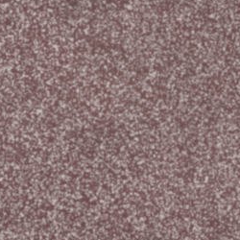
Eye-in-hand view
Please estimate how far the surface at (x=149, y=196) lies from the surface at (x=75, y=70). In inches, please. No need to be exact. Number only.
4
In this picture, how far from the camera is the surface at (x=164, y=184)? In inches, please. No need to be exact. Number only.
14
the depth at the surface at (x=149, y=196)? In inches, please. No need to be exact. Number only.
14
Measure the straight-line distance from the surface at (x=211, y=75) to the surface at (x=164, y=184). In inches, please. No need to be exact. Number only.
3
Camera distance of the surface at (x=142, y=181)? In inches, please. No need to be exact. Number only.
14
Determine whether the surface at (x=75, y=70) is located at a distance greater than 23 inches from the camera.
nope
